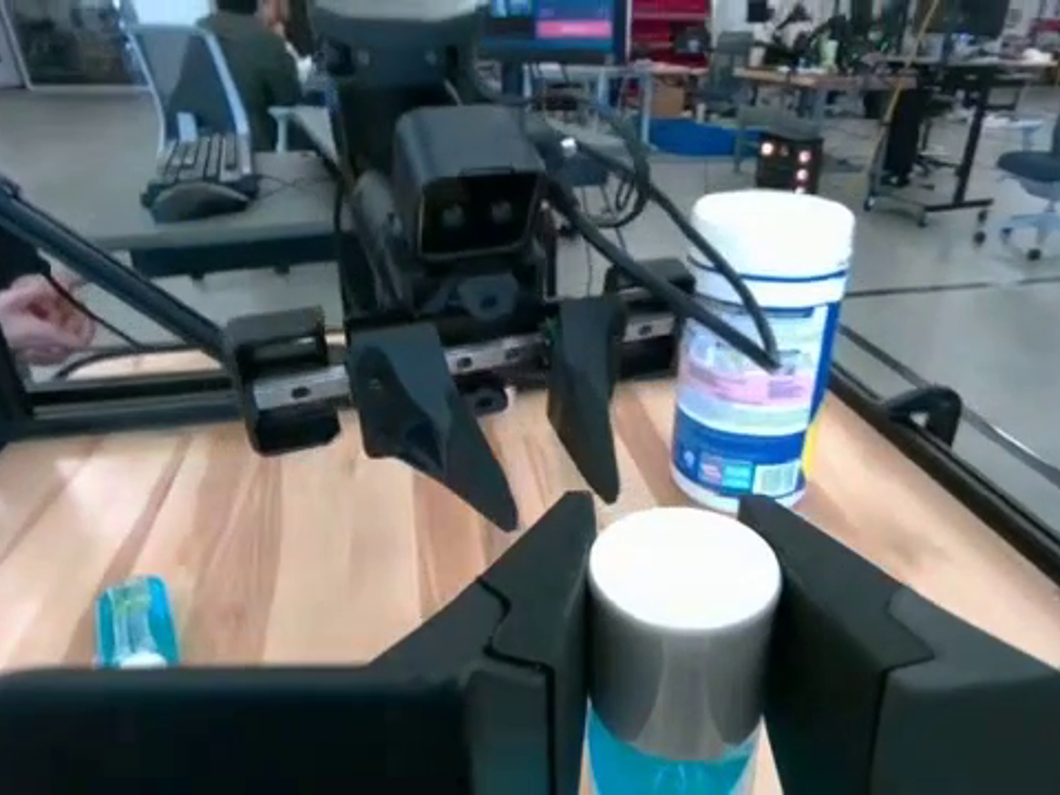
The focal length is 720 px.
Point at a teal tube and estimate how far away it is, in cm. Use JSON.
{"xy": [679, 661], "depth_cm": 7.7}
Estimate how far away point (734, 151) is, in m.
5.421
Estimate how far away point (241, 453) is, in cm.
58.4
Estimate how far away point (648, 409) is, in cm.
66.7
